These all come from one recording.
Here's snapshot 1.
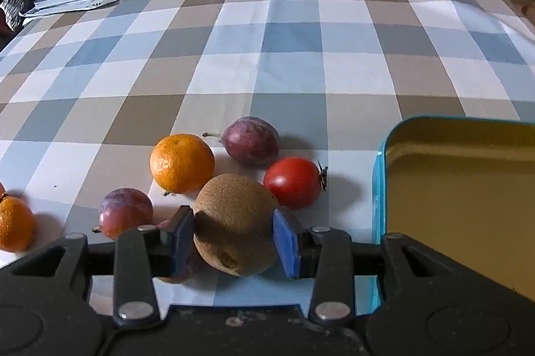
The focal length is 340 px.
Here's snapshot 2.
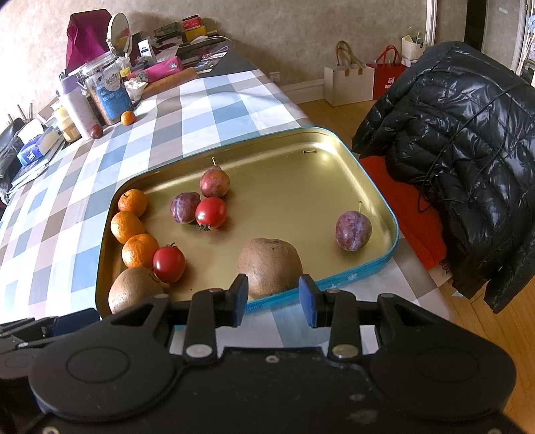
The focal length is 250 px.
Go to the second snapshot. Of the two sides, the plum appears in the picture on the right.
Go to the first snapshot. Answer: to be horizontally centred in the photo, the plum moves right.
